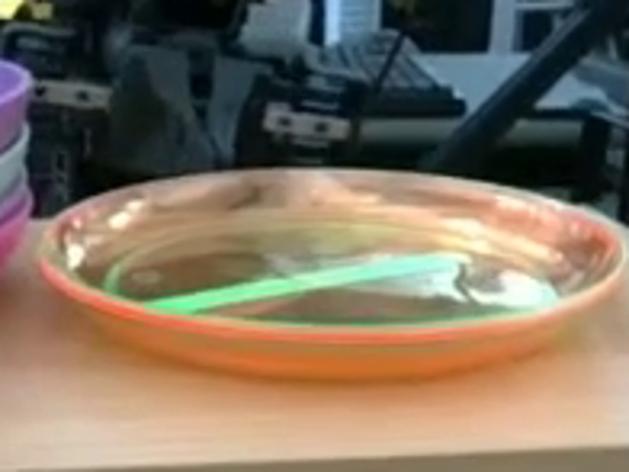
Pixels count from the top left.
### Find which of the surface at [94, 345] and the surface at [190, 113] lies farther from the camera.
The surface at [190, 113]

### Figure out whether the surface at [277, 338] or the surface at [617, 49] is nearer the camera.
The surface at [277, 338]

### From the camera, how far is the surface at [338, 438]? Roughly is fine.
21 centimeters

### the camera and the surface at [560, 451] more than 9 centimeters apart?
Yep

